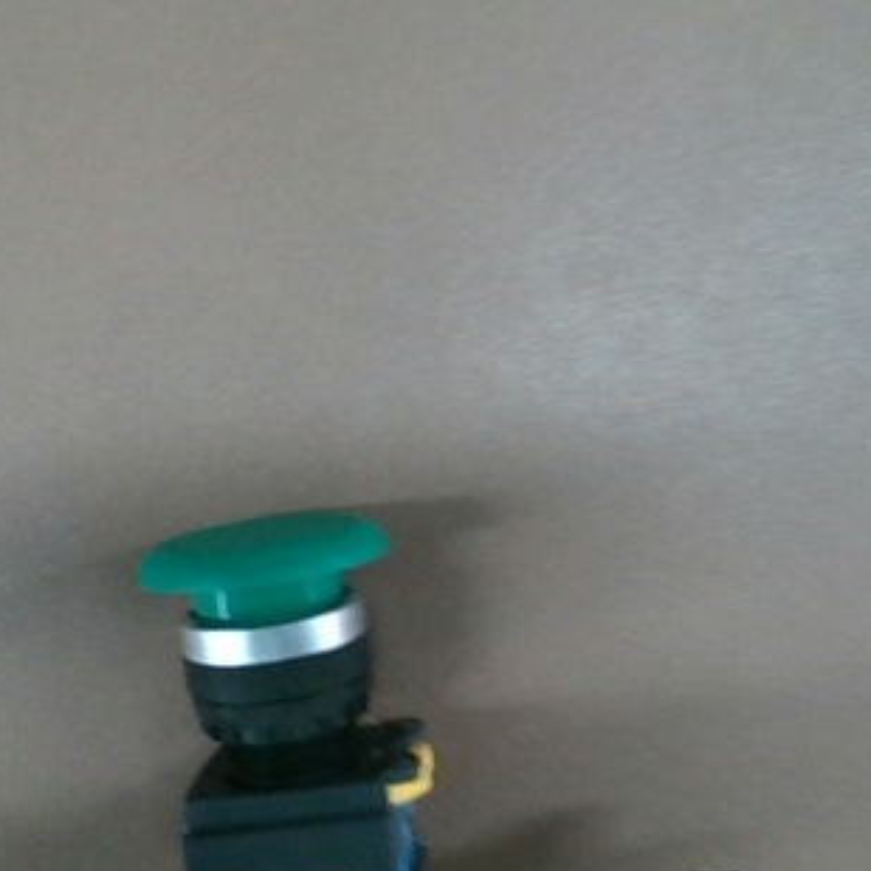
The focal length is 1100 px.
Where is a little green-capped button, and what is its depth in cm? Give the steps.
Position in the image: (274, 567)
Edges: (152, 591), (387, 548)
Span in the image = √((387 - 152)² + (591 - 548)²) = 239 px
Actual span ≈ 3.7 cm
Depth = focal length · actual span / span in the image = 1100 · 3.7 / 239 = 17.0 cm
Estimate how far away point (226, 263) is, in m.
0.19
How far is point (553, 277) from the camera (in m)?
0.19
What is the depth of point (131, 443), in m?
0.19
